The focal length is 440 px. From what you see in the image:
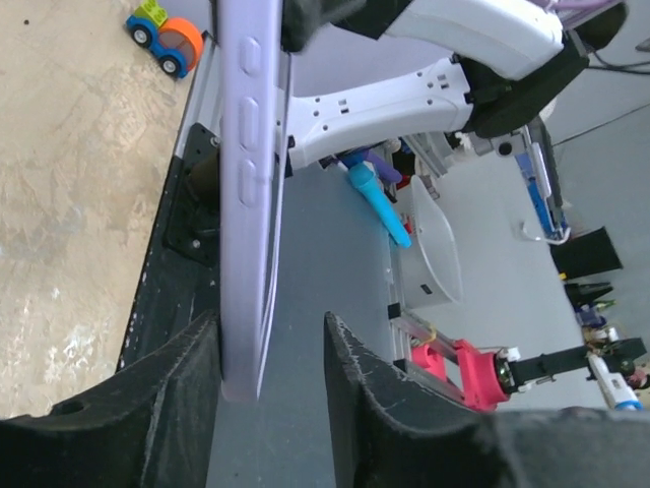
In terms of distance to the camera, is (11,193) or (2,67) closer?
(11,193)

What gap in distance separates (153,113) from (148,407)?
1.737 feet

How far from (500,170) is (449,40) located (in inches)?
105.86

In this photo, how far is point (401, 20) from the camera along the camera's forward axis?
319mm

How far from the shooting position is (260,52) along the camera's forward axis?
0.338 feet

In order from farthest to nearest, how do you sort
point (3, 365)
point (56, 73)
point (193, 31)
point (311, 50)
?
point (311, 50) → point (193, 31) → point (56, 73) → point (3, 365)

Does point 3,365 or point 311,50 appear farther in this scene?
point 311,50

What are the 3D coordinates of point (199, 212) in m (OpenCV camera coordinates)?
(-0.149, -0.037, 0.510)

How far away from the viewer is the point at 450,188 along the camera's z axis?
2962 millimetres

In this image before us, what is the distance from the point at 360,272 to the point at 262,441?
0.41 metres

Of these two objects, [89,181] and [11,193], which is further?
[89,181]

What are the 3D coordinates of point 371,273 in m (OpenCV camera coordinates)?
(0.089, 0.059, 0.861)

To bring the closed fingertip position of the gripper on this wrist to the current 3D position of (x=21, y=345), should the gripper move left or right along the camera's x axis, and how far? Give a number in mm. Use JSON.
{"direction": "left", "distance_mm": 216}

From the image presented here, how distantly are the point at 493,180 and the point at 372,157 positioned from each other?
2032mm

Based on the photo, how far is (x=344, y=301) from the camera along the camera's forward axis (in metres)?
0.74

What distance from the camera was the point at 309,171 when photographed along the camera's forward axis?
0.80 metres

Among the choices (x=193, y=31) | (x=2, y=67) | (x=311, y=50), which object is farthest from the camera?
(x=311, y=50)

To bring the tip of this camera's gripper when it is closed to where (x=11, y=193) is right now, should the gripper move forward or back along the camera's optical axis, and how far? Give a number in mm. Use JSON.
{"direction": "forward", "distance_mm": 204}

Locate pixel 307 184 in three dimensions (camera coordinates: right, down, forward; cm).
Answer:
(-3.2, -10.4, 77.2)

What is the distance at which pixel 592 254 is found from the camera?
2.42 meters

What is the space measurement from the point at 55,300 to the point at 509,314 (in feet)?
7.91

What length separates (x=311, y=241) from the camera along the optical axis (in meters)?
0.72

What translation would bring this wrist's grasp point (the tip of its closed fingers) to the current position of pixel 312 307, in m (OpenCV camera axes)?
(-0.002, 0.069, 0.507)

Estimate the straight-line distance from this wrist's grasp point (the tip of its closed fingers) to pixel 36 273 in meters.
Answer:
0.30

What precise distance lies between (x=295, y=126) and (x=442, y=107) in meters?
0.15

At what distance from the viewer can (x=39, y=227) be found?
36.1 centimetres

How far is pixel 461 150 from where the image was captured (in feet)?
5.12
